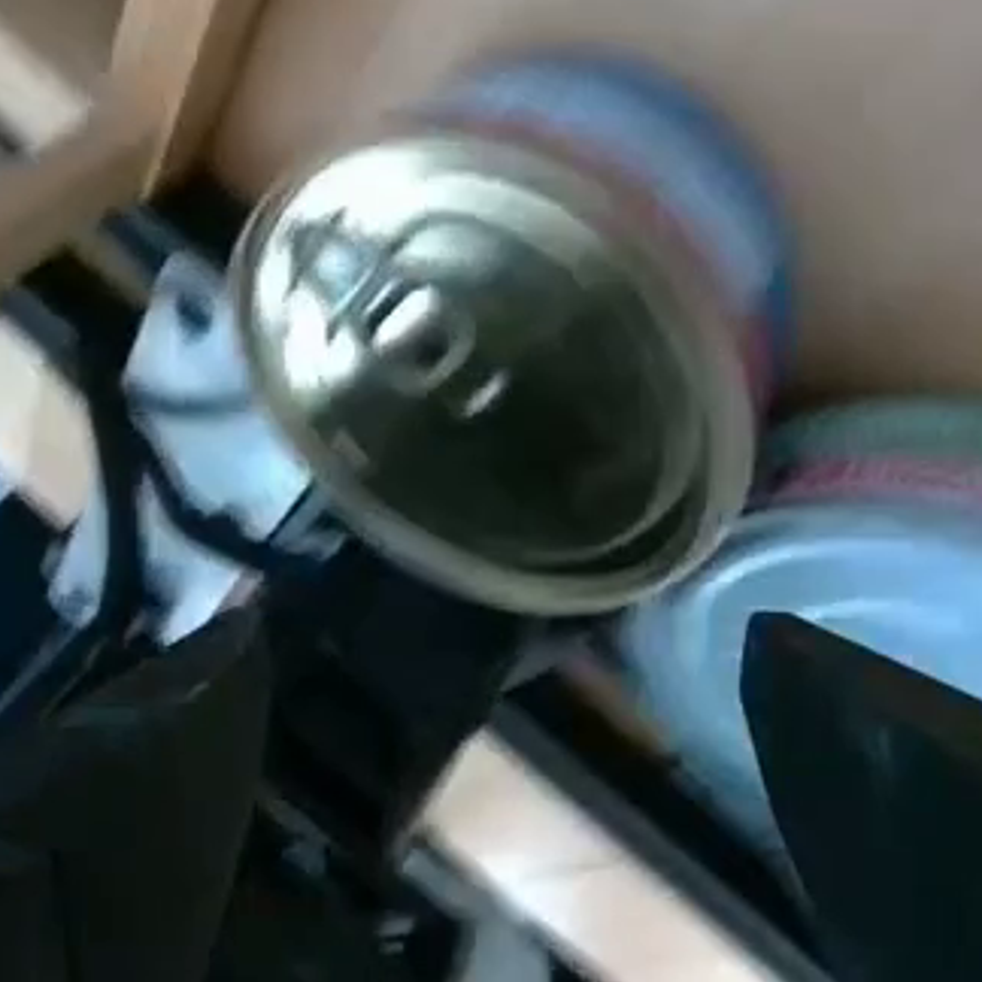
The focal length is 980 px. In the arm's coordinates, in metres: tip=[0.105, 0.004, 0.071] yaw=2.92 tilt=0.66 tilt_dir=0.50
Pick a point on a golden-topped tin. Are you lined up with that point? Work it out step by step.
Golden-topped tin: at (492, 368)
Spot straight below the gripper: (614, 436)
Offset right in the image: about -0.018 m
Offset up in the image: about 0.004 m
Image right, in the arm's axes = (cos(yaw), sin(yaw)) = (cos(2.92), sin(2.92)) = (-0.976, 0.220)
Image up, in the arm's axes = (-sin(yaw), cos(yaw)) = (-0.220, -0.976)
Move = offset right * image right + offset up * image up = -0.018 * (-0.976, 0.220) + 0.004 * (-0.220, -0.976) = (0.017, -0.008) m
New position = tip + move = (0.105, 0.004) + (0.017, -0.008) = (0.122, -0.004) m
Distance to move = sqrt(0.017^2 + (-0.008)^2) = 0.019 m
Lined up (within 0.02 m)? 0.019 < 0.02, so yes
